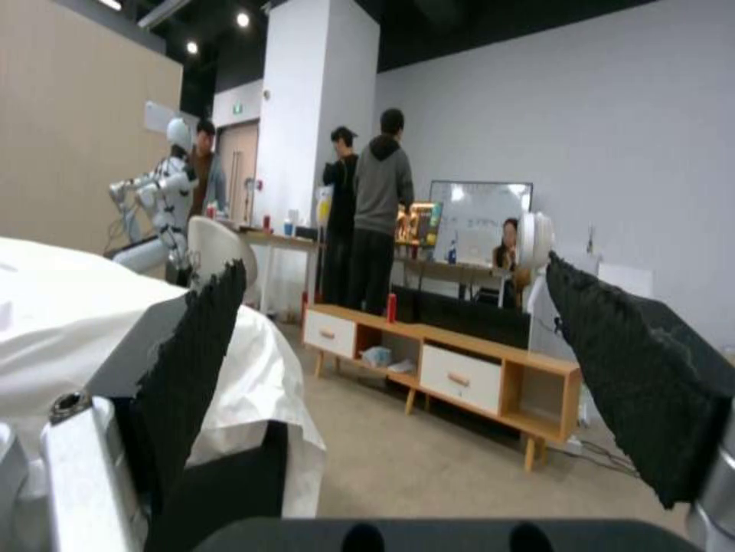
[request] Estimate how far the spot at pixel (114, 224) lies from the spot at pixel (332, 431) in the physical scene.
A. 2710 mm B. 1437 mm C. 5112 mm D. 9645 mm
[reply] A
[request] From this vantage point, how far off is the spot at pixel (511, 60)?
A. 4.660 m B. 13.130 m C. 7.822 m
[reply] A
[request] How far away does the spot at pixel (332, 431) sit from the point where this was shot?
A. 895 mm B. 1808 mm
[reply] B
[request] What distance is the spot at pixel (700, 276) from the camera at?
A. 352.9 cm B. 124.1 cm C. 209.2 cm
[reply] A
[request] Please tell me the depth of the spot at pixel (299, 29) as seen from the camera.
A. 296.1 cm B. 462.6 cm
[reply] B
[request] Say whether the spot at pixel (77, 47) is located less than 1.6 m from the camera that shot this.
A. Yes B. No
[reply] B
